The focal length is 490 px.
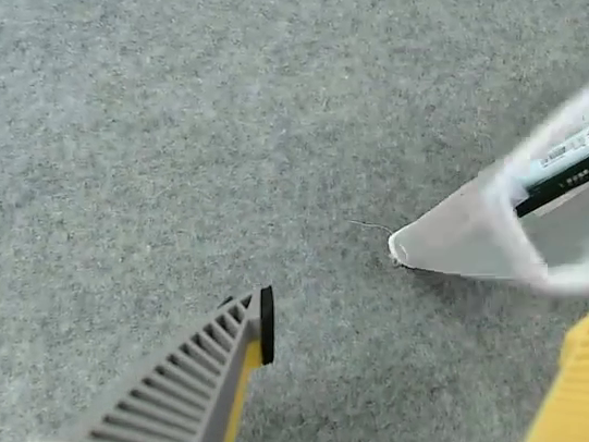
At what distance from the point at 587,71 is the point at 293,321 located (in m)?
0.294

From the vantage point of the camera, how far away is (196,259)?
30.8 cm

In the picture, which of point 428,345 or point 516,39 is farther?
point 516,39

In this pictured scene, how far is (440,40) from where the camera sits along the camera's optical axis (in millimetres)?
370

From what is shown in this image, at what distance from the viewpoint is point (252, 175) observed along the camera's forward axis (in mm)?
326

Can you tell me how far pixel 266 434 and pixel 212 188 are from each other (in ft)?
0.502

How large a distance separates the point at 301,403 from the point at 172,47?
0.818ft

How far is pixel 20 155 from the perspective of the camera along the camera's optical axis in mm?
311

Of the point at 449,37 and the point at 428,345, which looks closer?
the point at 428,345

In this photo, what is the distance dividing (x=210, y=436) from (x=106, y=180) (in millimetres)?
256

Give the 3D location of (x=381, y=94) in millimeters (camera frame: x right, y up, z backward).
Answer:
(62, 90, -353)

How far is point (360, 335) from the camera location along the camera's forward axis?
1.013 ft

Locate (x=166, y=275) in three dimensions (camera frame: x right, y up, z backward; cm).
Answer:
(-7.9, -3.4, -30.3)

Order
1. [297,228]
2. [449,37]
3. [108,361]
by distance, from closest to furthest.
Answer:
[108,361]
[297,228]
[449,37]

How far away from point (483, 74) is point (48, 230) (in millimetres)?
318

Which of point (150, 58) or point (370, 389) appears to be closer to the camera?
point (370, 389)

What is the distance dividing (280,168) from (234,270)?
7.5 centimetres

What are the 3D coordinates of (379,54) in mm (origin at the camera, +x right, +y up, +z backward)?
(62, 121, -361)

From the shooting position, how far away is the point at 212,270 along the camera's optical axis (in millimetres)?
307

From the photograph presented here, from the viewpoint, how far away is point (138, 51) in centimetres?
33.9

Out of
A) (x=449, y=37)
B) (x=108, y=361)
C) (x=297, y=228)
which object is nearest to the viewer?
(x=108, y=361)

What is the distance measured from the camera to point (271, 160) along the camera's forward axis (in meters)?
0.331

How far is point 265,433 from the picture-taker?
0.943 feet
